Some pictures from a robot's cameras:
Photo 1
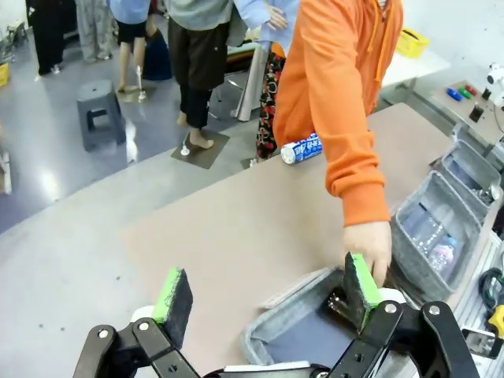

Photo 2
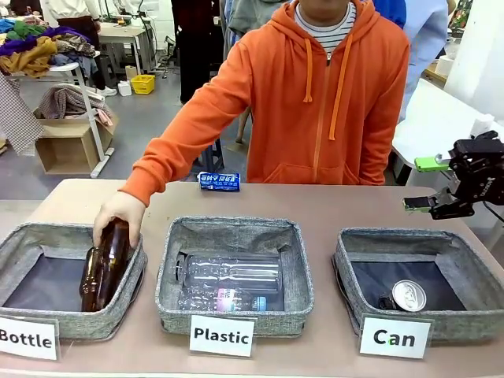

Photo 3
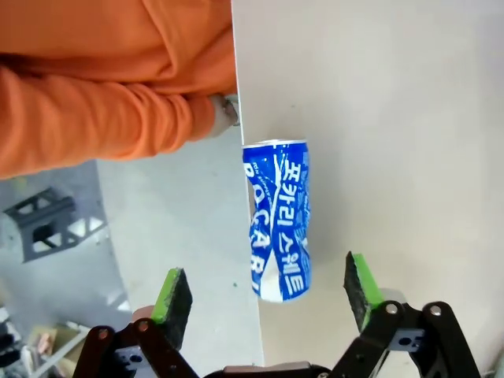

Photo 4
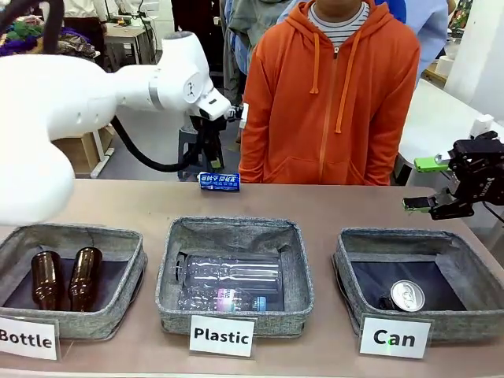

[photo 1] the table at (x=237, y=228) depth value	0.59m.
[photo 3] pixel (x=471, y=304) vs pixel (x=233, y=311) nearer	Pixel (x=471, y=304).
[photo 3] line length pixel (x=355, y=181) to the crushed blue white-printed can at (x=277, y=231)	0.08m.
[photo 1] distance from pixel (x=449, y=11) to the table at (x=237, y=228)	3.66m.
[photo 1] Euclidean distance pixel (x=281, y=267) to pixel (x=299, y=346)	0.16m.
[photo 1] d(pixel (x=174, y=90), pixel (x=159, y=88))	0.15m.
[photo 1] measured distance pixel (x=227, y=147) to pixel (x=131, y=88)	1.21m.
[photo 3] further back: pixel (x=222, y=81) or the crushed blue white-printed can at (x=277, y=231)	Pixel (x=222, y=81).
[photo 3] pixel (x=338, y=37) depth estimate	0.21m.
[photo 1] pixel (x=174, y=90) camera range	2.47m.
